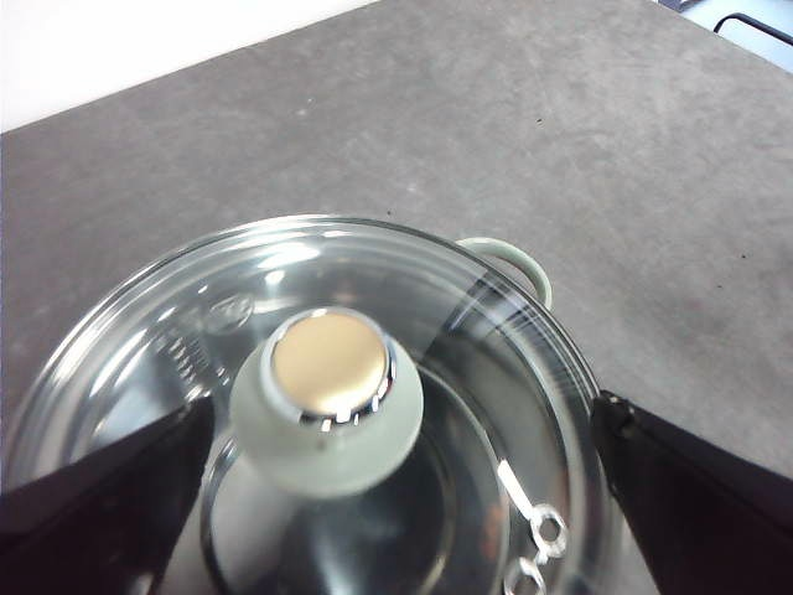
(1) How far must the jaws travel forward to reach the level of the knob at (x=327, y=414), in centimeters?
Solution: 4.9 centimeters
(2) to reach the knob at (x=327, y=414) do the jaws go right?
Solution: no
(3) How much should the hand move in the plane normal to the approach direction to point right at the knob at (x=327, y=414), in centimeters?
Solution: left: 2.6 centimeters and down: 3.2 centimeters
